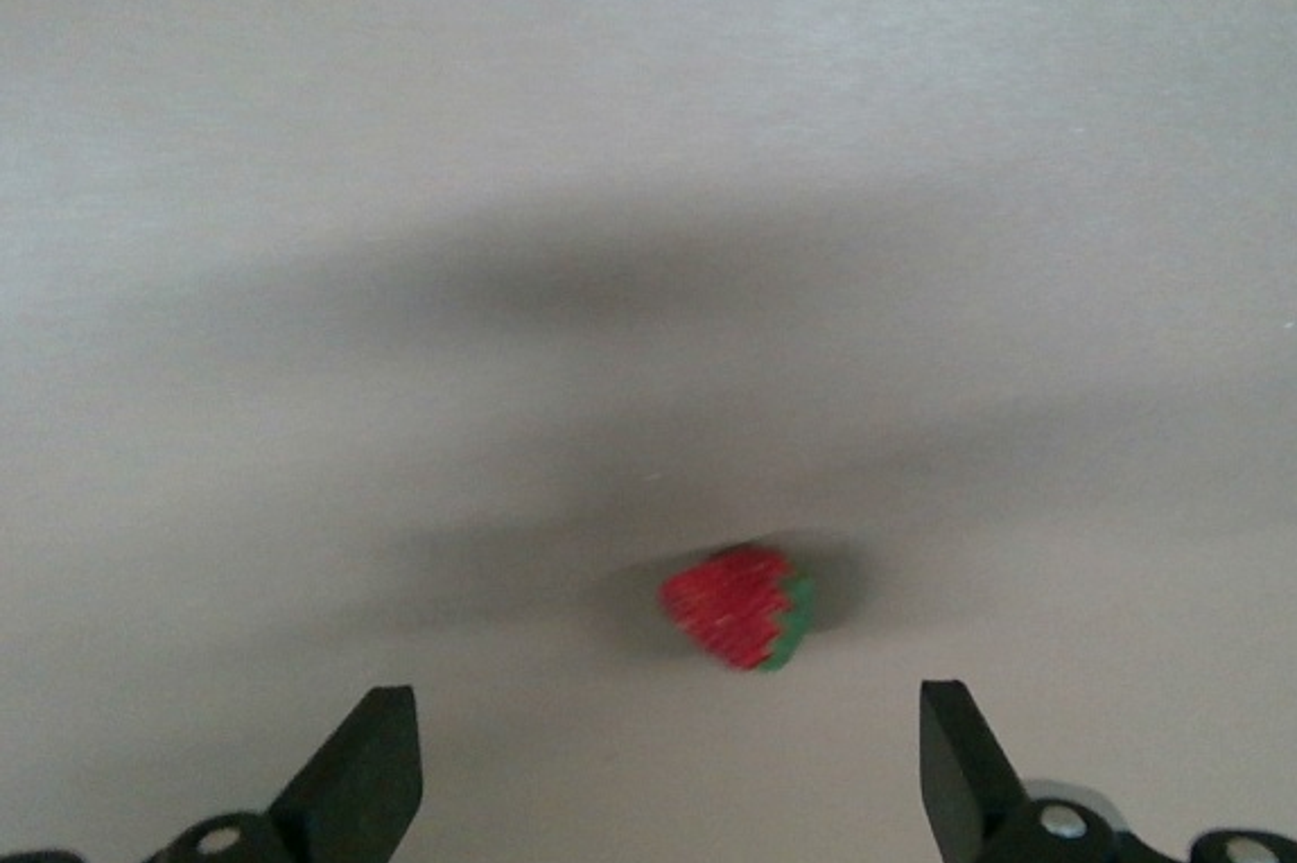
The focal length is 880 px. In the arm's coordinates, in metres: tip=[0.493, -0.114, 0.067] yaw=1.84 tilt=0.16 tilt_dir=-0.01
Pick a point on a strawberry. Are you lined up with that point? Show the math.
Strawberry: at (746, 597)
Where the gripper would land: (696, 538)
Offset right in the image ≈ 0.014 m
Offset up in the image ≈ -0.010 m
Image right, in the arm's axes = (cos(yaw), sin(yaw)) = (cos(1.84), sin(1.84)) = (-0.266, 0.964)
Image up, in the arm's axes = (-sin(yaw), cos(yaw)) = (-0.964, -0.266)
Move = offset right · image right + offset up · image up = 0.014 · (-0.266, 0.964) + (-0.010) · (-0.964, -0.266) = (0.006, 0.016) m
New position = tip + move = (0.493, -0.114) + (0.006, 0.016) = (0.499, -0.098) m
Length of the move = √(0.006² + 0.016²) = 0.017 m
Lined up (within 0.02 m)? 0.017 < 0.02, so yes
